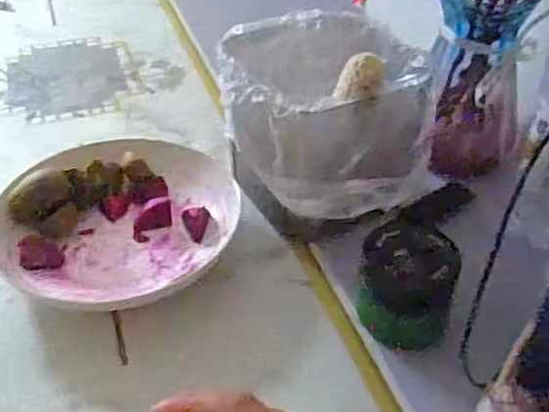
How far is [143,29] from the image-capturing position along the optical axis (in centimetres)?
91.6

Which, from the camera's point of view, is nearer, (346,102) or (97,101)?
(346,102)

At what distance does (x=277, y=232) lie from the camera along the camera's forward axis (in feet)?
1.98

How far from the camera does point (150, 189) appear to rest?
0.62 meters

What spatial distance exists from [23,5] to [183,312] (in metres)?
0.65

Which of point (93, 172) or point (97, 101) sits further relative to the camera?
point (97, 101)

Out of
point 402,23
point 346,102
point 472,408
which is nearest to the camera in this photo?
point 472,408

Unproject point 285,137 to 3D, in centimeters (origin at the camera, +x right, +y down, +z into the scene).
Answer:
(0.8, -5.2, 50.0)

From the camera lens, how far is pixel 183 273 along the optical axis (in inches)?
21.73

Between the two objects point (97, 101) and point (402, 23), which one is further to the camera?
point (402, 23)

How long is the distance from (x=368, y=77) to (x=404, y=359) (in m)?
0.21

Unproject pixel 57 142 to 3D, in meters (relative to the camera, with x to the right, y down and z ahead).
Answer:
(-0.233, -0.069, 0.715)

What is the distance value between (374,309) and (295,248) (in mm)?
105

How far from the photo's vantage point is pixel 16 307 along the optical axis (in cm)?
53.2

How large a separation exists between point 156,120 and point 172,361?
1.054ft

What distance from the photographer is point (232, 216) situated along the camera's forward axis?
575 millimetres

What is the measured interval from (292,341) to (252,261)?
3.66 inches

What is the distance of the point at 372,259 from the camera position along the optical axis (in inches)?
20.46

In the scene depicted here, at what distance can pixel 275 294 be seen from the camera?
0.55 metres

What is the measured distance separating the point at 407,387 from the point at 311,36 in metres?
0.31

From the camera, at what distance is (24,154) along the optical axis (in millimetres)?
694

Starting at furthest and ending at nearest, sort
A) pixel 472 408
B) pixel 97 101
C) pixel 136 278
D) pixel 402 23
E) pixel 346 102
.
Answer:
pixel 402 23
pixel 97 101
pixel 136 278
pixel 346 102
pixel 472 408

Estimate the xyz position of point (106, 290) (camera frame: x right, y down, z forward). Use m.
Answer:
(-0.133, 0.066, 0.536)
